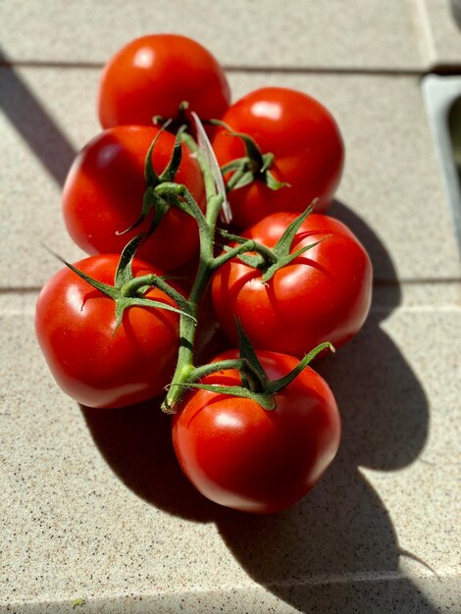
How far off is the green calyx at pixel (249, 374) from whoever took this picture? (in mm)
391
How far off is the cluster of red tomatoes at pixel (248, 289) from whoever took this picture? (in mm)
432
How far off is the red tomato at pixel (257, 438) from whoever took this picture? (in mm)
393
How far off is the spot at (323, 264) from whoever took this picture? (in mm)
428
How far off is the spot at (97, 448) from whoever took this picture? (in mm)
459
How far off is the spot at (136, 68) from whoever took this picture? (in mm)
475
